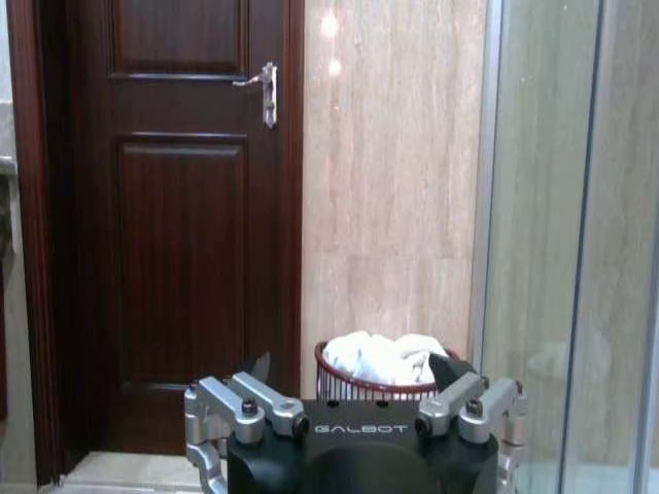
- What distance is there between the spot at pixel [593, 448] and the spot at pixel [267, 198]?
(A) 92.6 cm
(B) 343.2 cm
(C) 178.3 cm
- (A)
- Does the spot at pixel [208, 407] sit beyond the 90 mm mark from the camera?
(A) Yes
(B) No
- (A)
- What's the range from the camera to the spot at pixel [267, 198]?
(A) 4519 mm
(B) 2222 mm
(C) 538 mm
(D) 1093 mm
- (D)
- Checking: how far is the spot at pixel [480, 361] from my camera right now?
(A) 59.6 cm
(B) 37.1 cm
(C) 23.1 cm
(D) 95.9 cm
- (D)
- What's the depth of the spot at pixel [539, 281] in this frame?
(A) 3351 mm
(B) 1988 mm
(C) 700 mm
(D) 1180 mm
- (C)
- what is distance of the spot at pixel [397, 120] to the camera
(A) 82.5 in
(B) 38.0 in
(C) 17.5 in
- (B)
